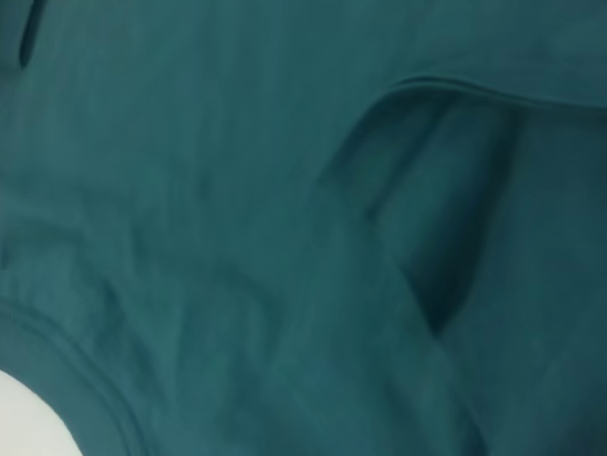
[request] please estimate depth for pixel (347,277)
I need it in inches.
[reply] It's 10.1 in away.
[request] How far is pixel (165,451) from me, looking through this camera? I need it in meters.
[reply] Maybe 0.287 m.
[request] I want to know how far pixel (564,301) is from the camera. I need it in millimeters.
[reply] I'd estimate 216 mm.
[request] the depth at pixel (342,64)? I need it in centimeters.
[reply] Somewhere near 27.8 cm.
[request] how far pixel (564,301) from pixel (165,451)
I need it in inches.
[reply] Just about 5.8 in.
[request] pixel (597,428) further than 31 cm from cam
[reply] No.
